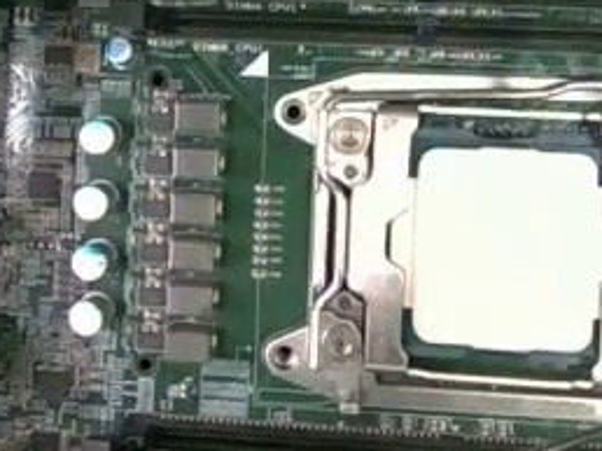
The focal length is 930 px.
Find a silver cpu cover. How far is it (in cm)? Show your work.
Position in the image: (502, 234)
Opposite edges: (496, 414), (507, 78)
Span in the image = √((507 − 496)² + (414 − 78)²) = 336 px
Real span ≈ 7.7 cm
Distance = focal length × real span / span in the image = 930 × 7.7 / 336 = 21.3 cm
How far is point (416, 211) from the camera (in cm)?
20.5
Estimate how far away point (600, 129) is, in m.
0.21
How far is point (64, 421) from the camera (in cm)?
21.4
